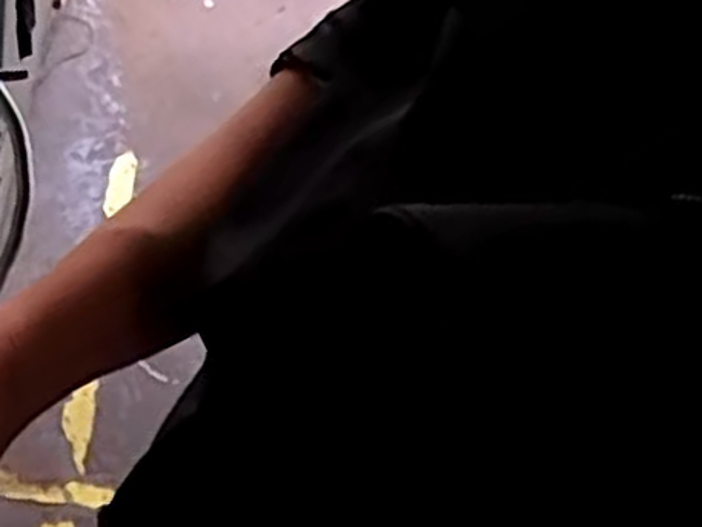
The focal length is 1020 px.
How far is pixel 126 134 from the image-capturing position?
6.555 feet

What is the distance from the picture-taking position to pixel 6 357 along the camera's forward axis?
0.37 m

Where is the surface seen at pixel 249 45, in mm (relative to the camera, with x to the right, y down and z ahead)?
(-233, -500, 2306)

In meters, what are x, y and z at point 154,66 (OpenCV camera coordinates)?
(-0.430, -0.432, 2.182)

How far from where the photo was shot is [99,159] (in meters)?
1.95

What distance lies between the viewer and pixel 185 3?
236.2cm

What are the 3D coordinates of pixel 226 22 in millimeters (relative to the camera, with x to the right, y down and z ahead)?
(-293, -571, 2366)

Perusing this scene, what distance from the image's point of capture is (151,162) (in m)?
1.99

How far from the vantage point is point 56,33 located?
212.8 centimetres

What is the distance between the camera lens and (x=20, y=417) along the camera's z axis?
0.37m

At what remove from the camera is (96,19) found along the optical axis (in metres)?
2.23

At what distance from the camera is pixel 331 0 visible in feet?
8.42

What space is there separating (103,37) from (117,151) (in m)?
0.38
